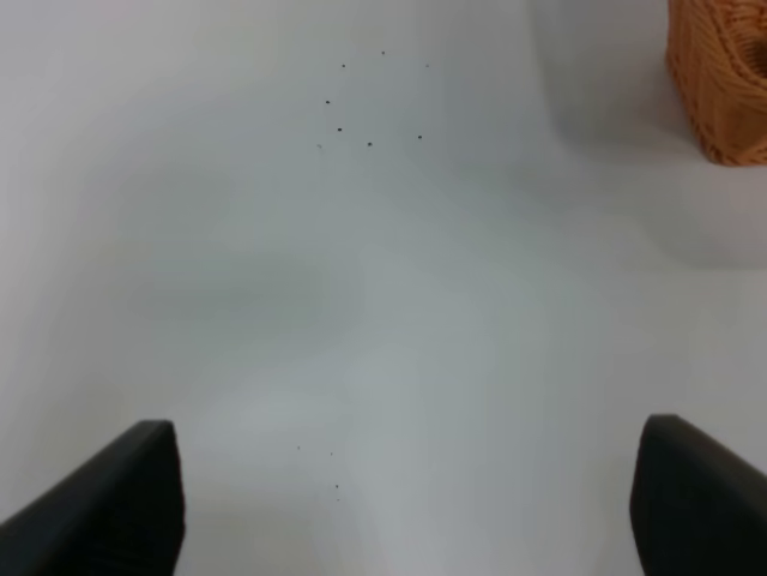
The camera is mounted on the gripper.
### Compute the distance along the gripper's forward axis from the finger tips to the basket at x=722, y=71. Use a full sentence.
Looking down the gripper's axis, the fingertips are behind the basket at x=722, y=71 by 12.3 in.

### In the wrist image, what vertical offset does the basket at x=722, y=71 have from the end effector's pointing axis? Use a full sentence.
In the gripper frame, the vertical correction needed to align with the basket at x=722, y=71 is 1.2 in up.

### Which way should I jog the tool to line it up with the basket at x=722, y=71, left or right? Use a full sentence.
With the gripper as reference, the basket at x=722, y=71 sits to the right.

